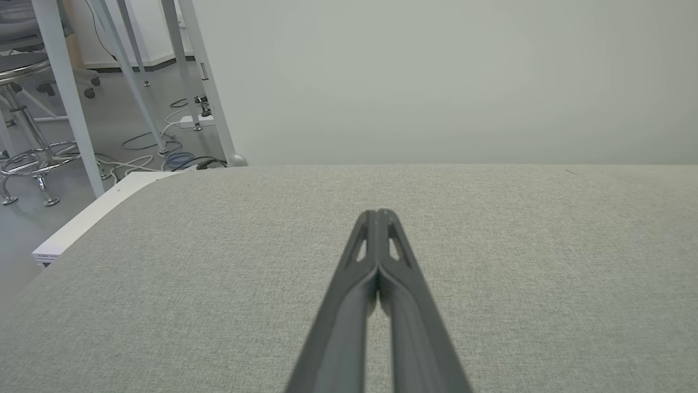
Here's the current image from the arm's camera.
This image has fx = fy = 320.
Which of these two is further from the camera: point 211,379, point 379,79?

Point 379,79.

Camera distance of point 503,371?

Around 20.6cm.

From this vantage point, how far off is point 110,113?

Around 192.6cm.

Which is at less depth: point 508,25 or point 561,371?

Point 561,371.

What's the camera depth reading for point 195,154?

Around 139.3cm.

Distance from point 508,25 to point 211,379?

Around 63.5cm.

